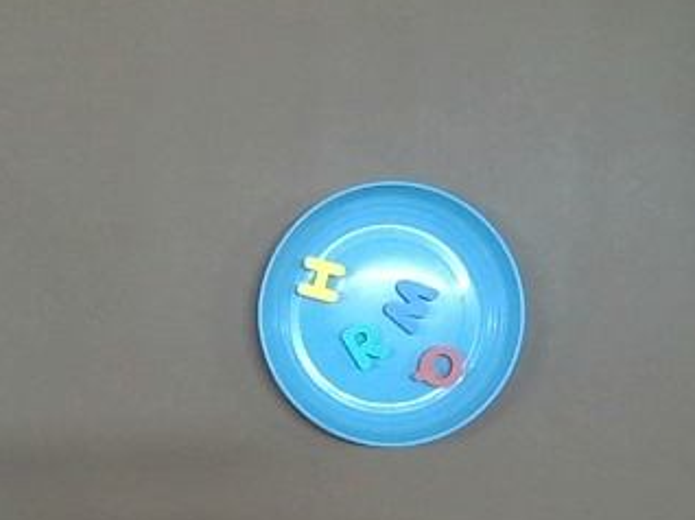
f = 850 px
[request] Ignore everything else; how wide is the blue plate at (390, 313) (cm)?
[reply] 19.7 centimetres
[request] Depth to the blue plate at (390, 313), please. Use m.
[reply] 0.645 metres
